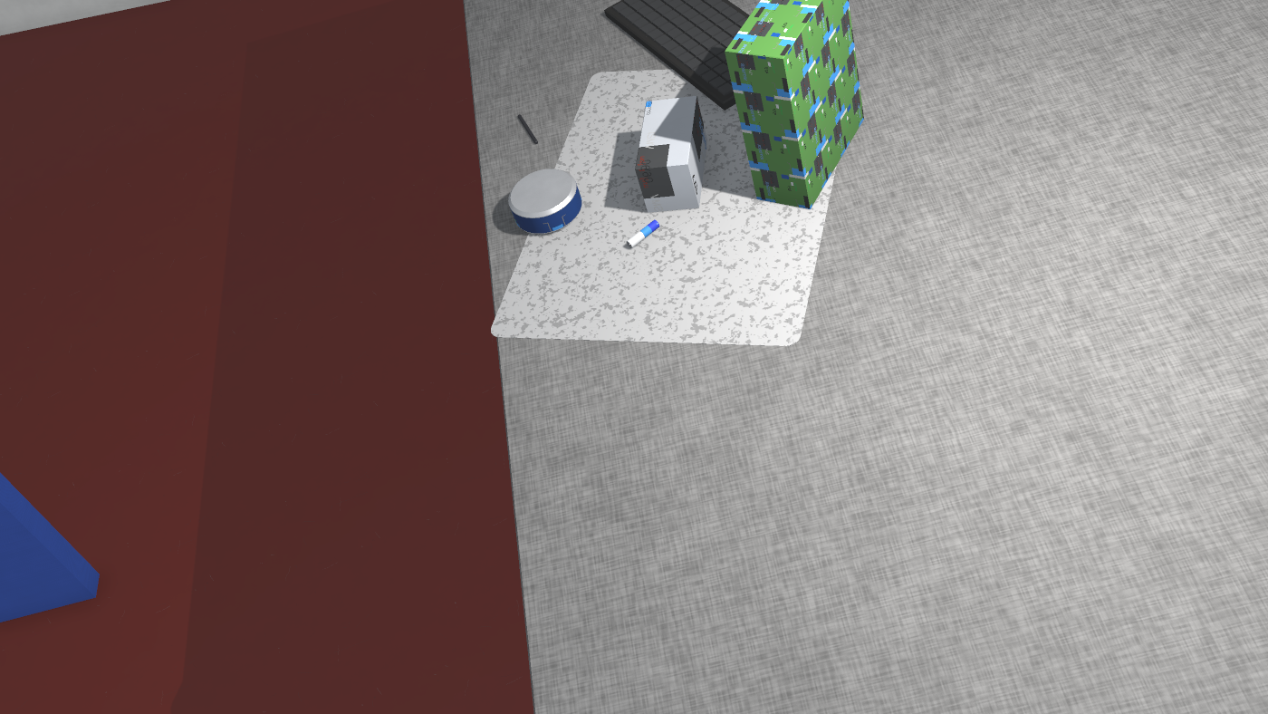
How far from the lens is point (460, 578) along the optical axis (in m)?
2.45

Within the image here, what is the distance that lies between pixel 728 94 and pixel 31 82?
3054 millimetres

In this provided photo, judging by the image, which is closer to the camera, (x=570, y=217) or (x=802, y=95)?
(x=802, y=95)

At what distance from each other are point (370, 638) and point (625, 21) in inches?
47.75

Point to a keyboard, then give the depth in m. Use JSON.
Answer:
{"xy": [686, 38], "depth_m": 1.771}

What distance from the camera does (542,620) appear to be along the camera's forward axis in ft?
4.10

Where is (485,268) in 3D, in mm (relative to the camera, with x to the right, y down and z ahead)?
(-332, -197, 2988)

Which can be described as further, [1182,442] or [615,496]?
[615,496]

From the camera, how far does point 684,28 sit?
1787mm

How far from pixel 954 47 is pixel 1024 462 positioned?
0.64m

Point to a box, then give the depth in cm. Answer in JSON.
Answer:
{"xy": [795, 95], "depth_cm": 142.1}

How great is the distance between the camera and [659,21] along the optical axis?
1.81m

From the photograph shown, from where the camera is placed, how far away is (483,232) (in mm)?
3071

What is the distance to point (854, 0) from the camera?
1.77 metres

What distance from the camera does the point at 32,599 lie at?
2589mm

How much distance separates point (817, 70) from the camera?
4.773 feet

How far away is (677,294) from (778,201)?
6.70 inches

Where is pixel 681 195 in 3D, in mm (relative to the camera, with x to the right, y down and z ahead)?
(55, -188, 1560)

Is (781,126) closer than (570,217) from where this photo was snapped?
Yes
